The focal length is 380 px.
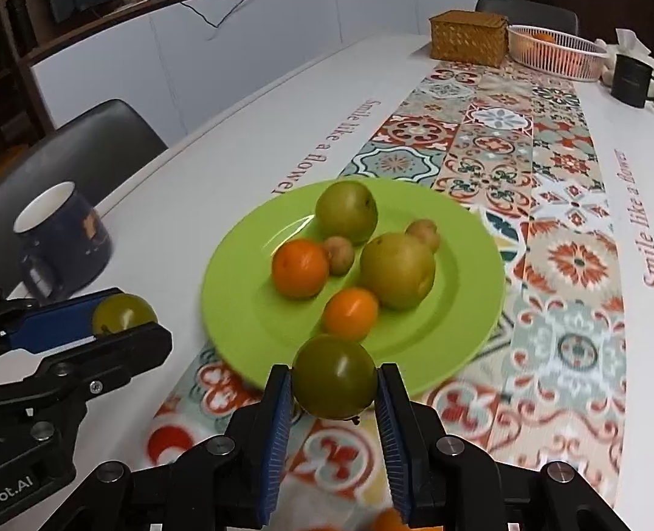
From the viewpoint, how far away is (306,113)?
1.750ft

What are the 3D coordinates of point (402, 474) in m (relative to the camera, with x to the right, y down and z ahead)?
(0.016, 0.046, 0.072)

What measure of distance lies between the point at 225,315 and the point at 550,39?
0.936 meters

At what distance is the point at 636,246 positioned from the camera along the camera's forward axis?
0.265 meters

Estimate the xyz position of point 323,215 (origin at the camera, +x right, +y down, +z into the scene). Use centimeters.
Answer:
(-0.3, -3.8, 28.0)

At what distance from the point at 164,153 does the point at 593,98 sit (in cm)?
76.4

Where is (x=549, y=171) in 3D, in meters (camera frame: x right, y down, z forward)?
(0.249, -0.107, 0.359)

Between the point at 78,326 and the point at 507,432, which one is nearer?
the point at 78,326

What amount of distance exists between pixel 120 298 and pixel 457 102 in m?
0.537

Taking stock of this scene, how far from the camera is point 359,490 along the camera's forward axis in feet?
0.568

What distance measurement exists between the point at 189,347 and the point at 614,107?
2.525ft

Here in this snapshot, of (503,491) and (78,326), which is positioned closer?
(503,491)

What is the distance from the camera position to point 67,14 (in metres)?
0.823

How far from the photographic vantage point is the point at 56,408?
3.09 inches

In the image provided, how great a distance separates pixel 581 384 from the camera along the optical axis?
0.627 ft

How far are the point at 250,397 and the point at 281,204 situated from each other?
0.174 metres

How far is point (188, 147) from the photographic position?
50.7cm

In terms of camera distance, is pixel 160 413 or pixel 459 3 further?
pixel 459 3

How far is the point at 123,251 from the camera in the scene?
0.350m

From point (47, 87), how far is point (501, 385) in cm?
104.0

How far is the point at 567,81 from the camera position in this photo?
59.9 centimetres

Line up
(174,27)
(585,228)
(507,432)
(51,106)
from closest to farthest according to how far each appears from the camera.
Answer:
(507,432) < (585,228) < (51,106) < (174,27)

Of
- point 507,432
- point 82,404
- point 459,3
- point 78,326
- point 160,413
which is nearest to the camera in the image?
point 82,404
